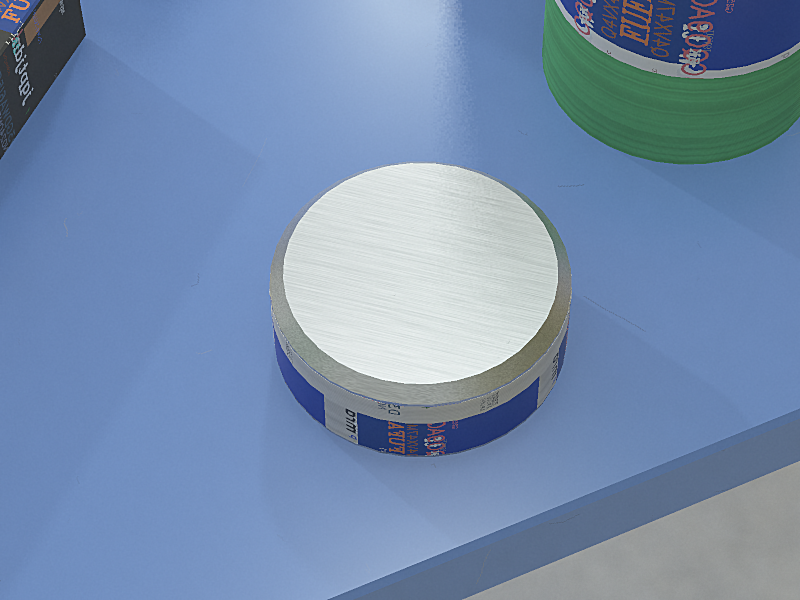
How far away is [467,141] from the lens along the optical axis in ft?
2.236

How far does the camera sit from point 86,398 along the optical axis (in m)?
0.626

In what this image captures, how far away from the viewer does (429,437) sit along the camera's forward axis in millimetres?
600

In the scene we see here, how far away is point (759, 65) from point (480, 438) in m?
0.141

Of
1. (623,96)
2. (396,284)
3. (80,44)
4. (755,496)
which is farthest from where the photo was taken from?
(755,496)

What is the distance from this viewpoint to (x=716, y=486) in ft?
2.079

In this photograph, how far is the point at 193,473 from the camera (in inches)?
24.06

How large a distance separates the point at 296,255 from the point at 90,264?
0.252 ft

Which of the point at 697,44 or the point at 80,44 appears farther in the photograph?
the point at 80,44

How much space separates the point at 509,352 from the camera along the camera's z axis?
0.592 meters

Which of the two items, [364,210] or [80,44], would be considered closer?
[364,210]

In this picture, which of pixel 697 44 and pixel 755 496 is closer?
pixel 697 44

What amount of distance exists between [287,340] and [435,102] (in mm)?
124

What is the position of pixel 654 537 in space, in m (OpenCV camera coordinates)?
(0.180, 0.168, 1.538)

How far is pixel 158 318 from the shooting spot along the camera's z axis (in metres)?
0.642

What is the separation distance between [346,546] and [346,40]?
0.187 m

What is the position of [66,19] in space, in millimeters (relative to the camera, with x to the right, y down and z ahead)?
(-106, -89, 690)

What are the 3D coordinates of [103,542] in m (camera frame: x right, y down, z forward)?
(-0.081, 0.067, 0.598)

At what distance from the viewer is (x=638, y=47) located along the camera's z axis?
25.14 inches

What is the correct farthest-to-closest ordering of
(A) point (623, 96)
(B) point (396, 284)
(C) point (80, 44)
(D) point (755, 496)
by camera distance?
(D) point (755, 496), (C) point (80, 44), (A) point (623, 96), (B) point (396, 284)

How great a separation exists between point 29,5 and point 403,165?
130 mm

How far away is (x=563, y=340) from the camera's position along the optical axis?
0.613 metres

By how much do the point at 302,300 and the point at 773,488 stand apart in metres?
1.011
